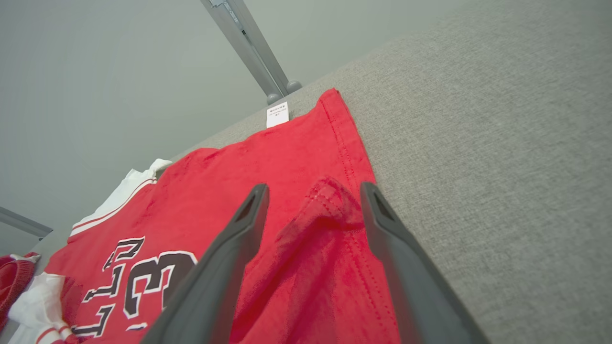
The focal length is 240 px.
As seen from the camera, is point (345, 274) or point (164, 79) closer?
point (345, 274)

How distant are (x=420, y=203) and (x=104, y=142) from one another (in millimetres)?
745

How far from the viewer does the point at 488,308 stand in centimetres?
9.7

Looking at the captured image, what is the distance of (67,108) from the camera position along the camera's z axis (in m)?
0.513

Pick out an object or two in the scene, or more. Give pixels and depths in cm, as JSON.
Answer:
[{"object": "small bunched hem", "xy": [330, 201], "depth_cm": 14.1}]

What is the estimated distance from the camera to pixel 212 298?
6.2cm

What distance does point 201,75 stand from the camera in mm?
532

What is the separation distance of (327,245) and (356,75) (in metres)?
0.196

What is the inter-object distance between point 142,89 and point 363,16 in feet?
1.671

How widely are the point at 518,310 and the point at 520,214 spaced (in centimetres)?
4.4

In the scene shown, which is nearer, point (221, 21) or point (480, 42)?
point (480, 42)

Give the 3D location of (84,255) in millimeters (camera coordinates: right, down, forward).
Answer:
(-254, 97, 259)

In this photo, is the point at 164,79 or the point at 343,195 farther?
the point at 164,79

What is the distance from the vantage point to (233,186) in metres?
0.203

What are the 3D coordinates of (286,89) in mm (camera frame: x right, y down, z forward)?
(-50, -212, 614)

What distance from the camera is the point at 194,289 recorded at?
6.2 cm

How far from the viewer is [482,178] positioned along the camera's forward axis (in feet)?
0.424

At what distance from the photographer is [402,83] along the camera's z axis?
21.1 cm
